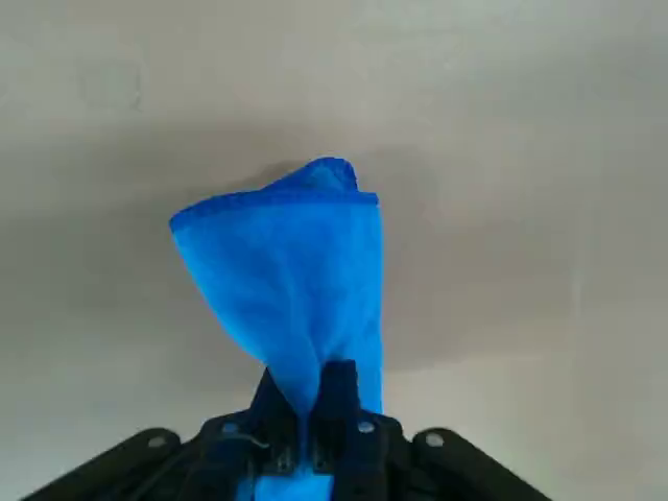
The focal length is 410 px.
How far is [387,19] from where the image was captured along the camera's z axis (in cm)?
21.0

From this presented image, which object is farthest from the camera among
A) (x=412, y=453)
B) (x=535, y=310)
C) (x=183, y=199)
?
(x=535, y=310)

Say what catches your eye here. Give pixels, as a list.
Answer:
- royal-blue cloth (287, 270)

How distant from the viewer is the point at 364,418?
0.330 feet

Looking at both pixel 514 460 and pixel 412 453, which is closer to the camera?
pixel 412 453

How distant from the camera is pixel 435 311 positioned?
28.2 cm

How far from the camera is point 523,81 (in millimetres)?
227

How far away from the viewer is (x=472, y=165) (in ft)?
0.798

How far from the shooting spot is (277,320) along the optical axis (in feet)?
0.408

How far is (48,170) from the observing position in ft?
0.742

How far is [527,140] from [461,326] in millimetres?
131

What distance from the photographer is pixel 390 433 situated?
0.097 metres

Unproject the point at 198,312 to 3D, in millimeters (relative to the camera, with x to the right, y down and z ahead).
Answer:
(-92, 38, 268)

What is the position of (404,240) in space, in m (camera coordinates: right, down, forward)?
(0.043, -0.009, 0.259)

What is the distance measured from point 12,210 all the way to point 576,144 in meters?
0.338

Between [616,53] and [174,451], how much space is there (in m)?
0.284

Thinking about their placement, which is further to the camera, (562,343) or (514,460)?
(514,460)

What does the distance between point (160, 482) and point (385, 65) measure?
212 millimetres
